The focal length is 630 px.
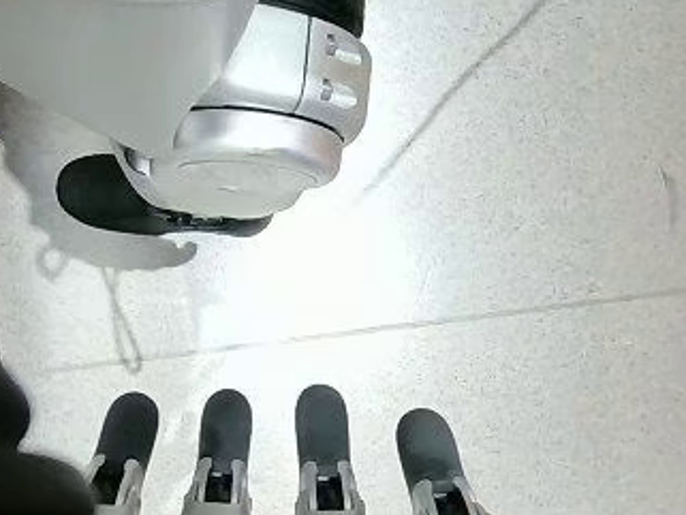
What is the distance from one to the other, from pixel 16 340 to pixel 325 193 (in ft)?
0.940

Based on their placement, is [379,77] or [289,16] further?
[379,77]

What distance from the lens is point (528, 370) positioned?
57.3cm

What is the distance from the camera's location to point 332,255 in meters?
0.543

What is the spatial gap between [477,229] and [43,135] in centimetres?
36.6

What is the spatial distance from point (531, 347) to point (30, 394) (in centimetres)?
42.8

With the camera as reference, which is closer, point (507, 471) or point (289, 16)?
point (289, 16)

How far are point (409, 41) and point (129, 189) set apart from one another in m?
0.258

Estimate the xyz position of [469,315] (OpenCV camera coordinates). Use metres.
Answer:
(0.105, 0.050, 0.564)

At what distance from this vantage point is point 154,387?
1.685 feet

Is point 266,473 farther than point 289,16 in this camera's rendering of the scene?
Yes

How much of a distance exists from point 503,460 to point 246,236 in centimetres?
29.6

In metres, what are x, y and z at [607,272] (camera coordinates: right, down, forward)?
(0.221, 0.015, 0.586)

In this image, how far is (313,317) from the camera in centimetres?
54.0

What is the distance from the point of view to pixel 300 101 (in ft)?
0.779

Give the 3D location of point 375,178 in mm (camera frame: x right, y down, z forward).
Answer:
(25, -65, 549)

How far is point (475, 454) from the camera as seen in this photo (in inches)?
22.21

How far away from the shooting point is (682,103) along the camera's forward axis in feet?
1.957

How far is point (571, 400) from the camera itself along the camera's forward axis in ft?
1.902

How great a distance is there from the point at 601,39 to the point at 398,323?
0.284 m

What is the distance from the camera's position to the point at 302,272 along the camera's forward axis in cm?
53.8
